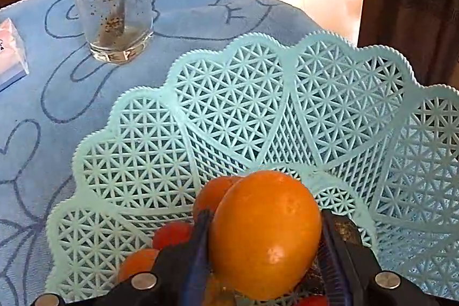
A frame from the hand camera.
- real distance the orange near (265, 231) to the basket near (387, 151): 105 millimetres
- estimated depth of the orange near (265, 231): 96 millimetres
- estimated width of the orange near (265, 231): 35 millimetres
